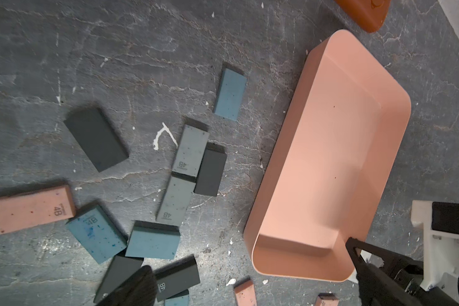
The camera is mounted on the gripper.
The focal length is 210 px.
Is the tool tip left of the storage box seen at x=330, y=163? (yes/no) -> Yes.
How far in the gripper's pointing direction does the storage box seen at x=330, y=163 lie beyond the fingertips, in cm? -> 20.3 centimetres.
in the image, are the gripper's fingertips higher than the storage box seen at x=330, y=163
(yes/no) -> No.
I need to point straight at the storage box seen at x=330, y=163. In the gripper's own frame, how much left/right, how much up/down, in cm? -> Right 10.5 centimetres and down 4.9 centimetres.
